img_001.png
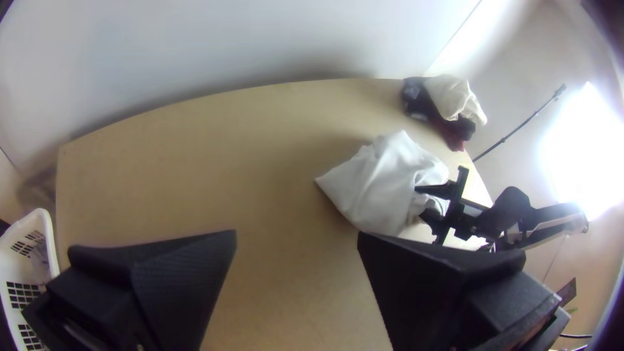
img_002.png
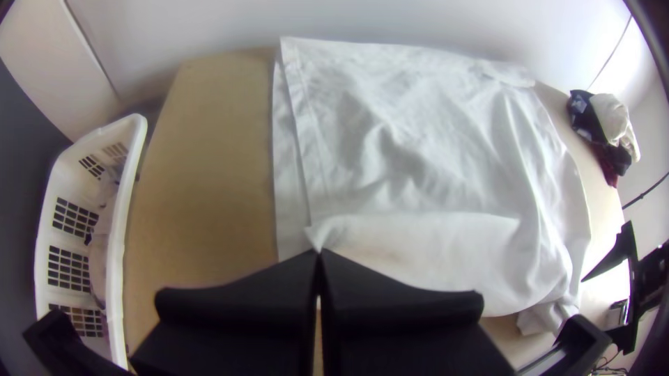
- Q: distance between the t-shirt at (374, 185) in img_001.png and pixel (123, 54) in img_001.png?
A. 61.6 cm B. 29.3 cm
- A. 61.6 cm
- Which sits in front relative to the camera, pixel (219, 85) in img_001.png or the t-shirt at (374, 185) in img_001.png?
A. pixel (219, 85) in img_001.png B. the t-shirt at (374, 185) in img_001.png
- B. the t-shirt at (374, 185) in img_001.png
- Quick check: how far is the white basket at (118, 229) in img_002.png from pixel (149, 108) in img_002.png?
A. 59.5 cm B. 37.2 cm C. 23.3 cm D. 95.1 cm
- A. 59.5 cm
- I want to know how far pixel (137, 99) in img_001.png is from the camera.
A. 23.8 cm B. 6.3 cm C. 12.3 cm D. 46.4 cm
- D. 46.4 cm
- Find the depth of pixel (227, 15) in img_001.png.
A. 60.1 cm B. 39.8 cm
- B. 39.8 cm
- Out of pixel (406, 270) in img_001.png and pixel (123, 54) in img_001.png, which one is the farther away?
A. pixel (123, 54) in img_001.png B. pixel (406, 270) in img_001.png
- A. pixel (123, 54) in img_001.png
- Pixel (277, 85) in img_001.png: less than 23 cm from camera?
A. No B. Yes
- A. No
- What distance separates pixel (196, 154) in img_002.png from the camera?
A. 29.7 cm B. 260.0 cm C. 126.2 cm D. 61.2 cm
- A. 29.7 cm
